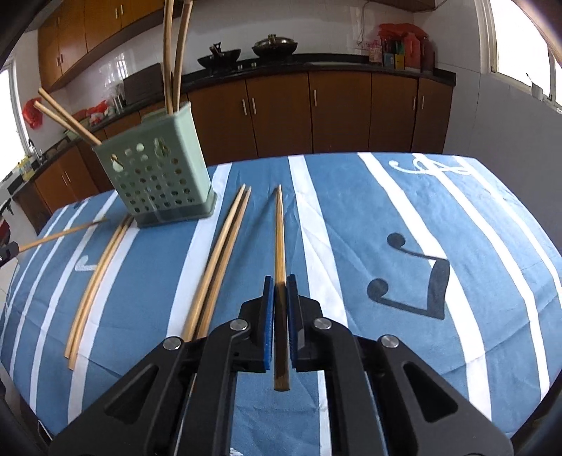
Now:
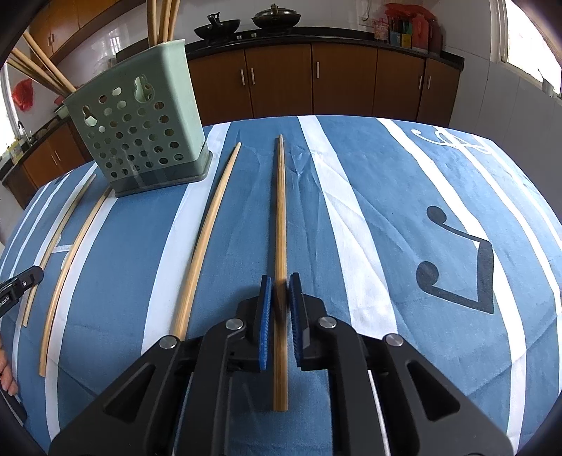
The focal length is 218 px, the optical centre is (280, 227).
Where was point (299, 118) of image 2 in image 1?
[290, 159]
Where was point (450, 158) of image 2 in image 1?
[423, 185]
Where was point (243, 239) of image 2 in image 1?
[240, 264]
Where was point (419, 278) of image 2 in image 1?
[370, 291]
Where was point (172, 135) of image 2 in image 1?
[185, 183]
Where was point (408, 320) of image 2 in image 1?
[357, 322]
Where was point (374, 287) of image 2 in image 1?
[332, 297]
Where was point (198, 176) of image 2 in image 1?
[206, 214]
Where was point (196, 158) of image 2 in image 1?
[204, 201]
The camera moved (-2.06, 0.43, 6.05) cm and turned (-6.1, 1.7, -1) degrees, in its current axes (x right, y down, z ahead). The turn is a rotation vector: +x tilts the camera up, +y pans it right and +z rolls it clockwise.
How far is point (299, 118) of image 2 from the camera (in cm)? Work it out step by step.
Same point in image 1: (290, 159)
Lens distortion: too large to triangulate
Depth ≈ 29.6 cm
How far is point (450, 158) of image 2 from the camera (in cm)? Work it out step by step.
Same point in image 1: (423, 185)
Lens distortion: too large to triangulate
Depth ≈ 22.8 cm
